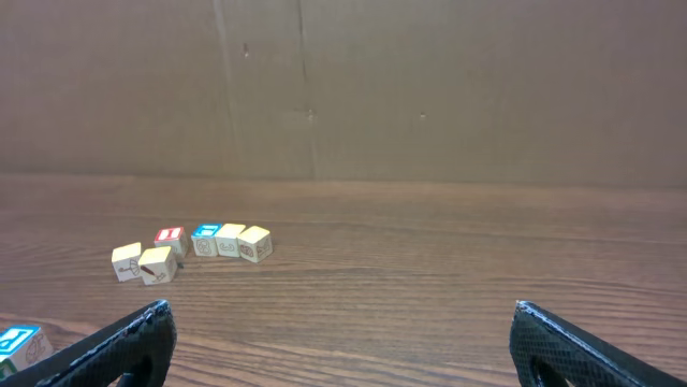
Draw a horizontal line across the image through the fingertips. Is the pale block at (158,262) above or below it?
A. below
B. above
B
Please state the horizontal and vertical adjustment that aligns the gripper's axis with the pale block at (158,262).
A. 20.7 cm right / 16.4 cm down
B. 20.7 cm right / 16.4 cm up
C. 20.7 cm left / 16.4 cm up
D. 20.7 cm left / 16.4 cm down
D
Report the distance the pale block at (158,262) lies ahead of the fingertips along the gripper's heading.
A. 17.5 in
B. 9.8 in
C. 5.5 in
B
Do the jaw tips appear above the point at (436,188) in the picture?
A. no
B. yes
A
